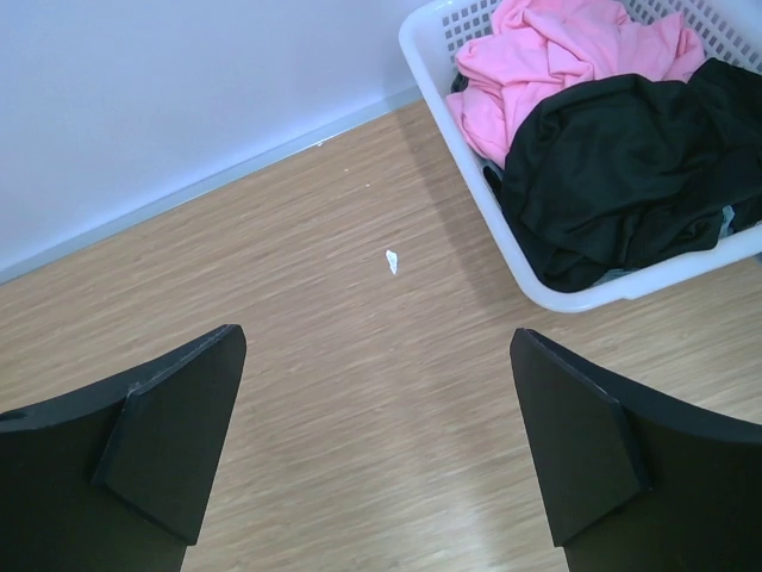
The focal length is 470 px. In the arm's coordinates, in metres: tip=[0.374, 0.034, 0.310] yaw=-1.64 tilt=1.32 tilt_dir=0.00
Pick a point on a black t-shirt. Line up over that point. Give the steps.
Black t-shirt: pixel (630, 167)
Going straight down, the gripper lands at: (469, 442)
Gap right in the image ≈ 0.148 m
Gap up in the image ≈ 0.189 m
Image right, in the arm's axes = (cos(yaw), sin(yaw)) = (cos(-1.64), sin(-1.64)) = (-0.069, -0.998)
Image up, in the arm's axes = (-sin(yaw), cos(yaw)) = (0.998, -0.069)
Move = gap right * image right + gap up * image up = 0.148 * (-0.069, -0.998) + 0.189 * (0.998, -0.069) = (0.178, -0.161) m
Goal = tip + move = (0.374, 0.034) + (0.178, -0.161) = (0.552, -0.127) m
Distance to move = sqrt(0.178^2 + (-0.161)^2) = 0.240 m
Lined up to begin with (within 0.02 m)? 0.240 >= 0.02, so no
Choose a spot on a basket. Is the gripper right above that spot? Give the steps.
Basket: pixel (619, 292)
Going straight down, the gripper lands at: (469, 442)
Gap right in the image ≈ 0.120 m
Gap up in the image ≈ 0.083 m
Image right, in the arm's axes = (cos(yaw), sin(yaw)) = (cos(-1.64), sin(-1.64)) = (-0.069, -0.998)
Image up, in the arm's axes = (-sin(yaw), cos(yaw)) = (0.998, -0.069)
Move = gap right * image right + gap up * image up = 0.120 * (-0.069, -0.998) + 0.083 * (0.998, -0.069) = (0.075, -0.125) m
Goal = tip + move = (0.374, 0.034) + (0.075, -0.125) = (0.449, -0.091) m
Distance to move = sqrt(0.075^2 + (-0.125)^2) = 0.146 m
Lined up (within 0.02 m)? 0.146 >= 0.02, so no
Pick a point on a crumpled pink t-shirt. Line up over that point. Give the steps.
Crumpled pink t-shirt: pixel (558, 60)
Going straight down, the gripper lands at: (469, 442)
Gap right in the image ≈ 0.114 m
Gap up in the image ≈ 0.310 m
Image right, in the arm's axes = (cos(yaw), sin(yaw)) = (cos(-1.64), sin(-1.64)) = (-0.069, -0.998)
Image up, in the arm's axes = (-sin(yaw), cos(yaw)) = (0.998, -0.069)
Move = gap right * image right + gap up * image up = 0.114 * (-0.069, -0.998) + 0.310 * (0.998, -0.069) = (0.302, -0.135) m
Goal = tip + move = (0.374, 0.034) + (0.302, -0.135) = (0.676, -0.101) m
Distance to move = sqrt(0.302^2 + (-0.135)^2) = 0.331 m
Lined up to begin with (within 0.02 m)? 0.331 >= 0.02, so no
